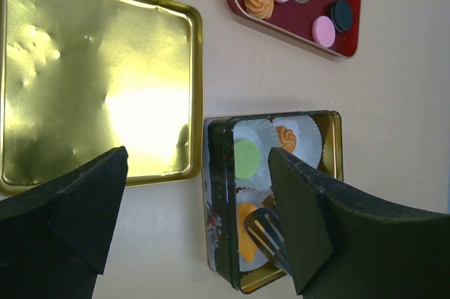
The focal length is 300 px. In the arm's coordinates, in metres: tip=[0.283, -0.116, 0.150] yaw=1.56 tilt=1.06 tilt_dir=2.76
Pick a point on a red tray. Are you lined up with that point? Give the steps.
Red tray: pixel (293, 18)
Where the gripper would land, going straight down: (119, 147)
Error right in the image ≈ 0.219 m
Error up in the image ≈ 0.163 m
Image right, in the arm's axes = (cos(yaw), sin(yaw)) = (cos(1.56), sin(1.56)) = (0.011, 1.000)
Image up, in the arm's axes = (-sin(yaw), cos(yaw)) = (-1.000, 0.011)
Move = error right · image right + error up · image up = 0.219 · (0.011, 1.000) + 0.163 · (-1.000, 0.011) = (-0.161, 0.221) m
Goal = tip + move = (0.283, -0.116) + (-0.161, 0.221) = (0.122, 0.105) m
Distance to move = √((-0.161)² + 0.221²) = 0.273 m
Lined up (within 0.02 m)? 0.273 ≥ 0.02, so no
